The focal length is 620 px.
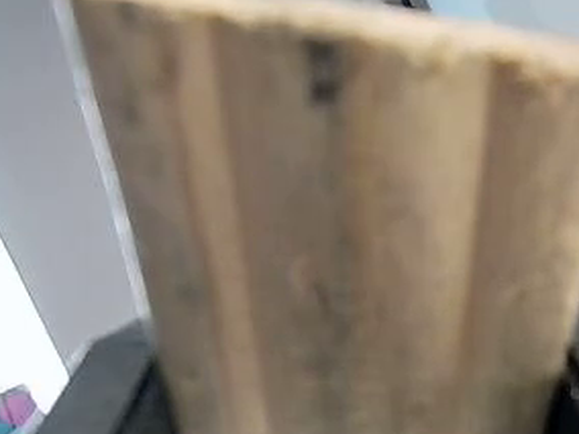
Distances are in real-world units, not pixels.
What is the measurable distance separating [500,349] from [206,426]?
3.4cm

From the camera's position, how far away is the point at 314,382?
0.063 m

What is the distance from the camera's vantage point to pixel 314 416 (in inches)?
2.52

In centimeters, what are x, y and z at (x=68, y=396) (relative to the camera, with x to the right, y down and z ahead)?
(-2.3, 1.9, 6.6)

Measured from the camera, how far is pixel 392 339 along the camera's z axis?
0.201 ft

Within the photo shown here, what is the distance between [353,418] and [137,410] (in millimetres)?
23

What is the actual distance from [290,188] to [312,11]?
15mm

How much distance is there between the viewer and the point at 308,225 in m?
0.059

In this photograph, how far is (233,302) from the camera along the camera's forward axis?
62mm

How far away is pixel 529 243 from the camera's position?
0.060 metres

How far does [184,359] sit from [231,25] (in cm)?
3.4

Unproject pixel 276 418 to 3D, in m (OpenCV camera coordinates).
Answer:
(-0.001, 0.022, 0.065)

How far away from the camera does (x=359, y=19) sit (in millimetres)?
54

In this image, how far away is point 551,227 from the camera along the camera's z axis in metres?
0.059

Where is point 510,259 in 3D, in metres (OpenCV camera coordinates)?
(0.022, 0.004, 0.060)

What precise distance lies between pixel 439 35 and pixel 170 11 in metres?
0.023

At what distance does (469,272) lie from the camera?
60 mm

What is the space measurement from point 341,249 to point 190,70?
21 millimetres
